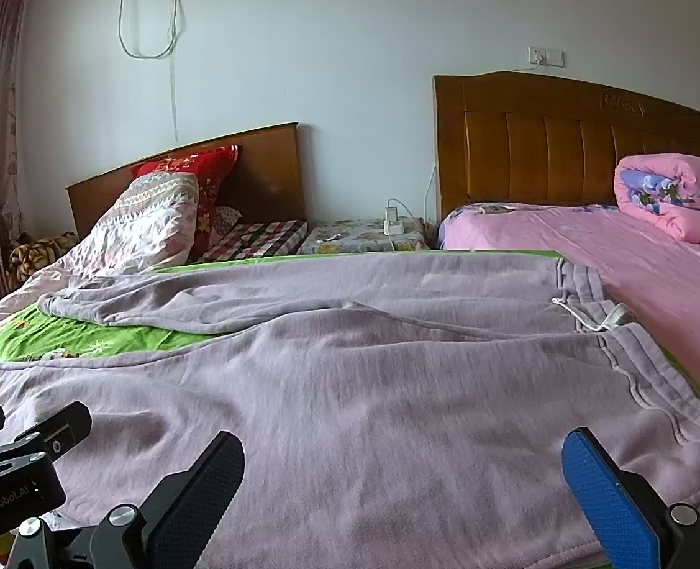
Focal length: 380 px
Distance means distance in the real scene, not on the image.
<question>How far is it from point x=420, y=532 over to point x=179, y=405? Tell me briefly.</question>
<answer>I'd say 0.234 meters.</answer>
<question>I'm checking: the pants seen at x=376, y=387 further than 0.7 meters from the camera? Reply YES or NO.</question>
<answer>NO</answer>
<question>how far the pants seen at x=376, y=387 from point x=295, y=232
Tell me briefly.</question>
<answer>They're about 1.396 meters apart.</answer>
<question>Estimate the real-world distance between point x=411, y=115 and point x=282, y=487. Tell me briefly.</question>
<answer>1.673 meters or so.</answer>
<question>How much depth separates point x=179, y=405 from point x=411, y=115? Tell me briefly.</question>
<answer>About 1.290 meters.</answer>
<question>Between point x=348, y=370 and point x=282, y=487, which is nearer the lens? Tell me briefly.</question>
<answer>Point x=282, y=487 is closer.</answer>
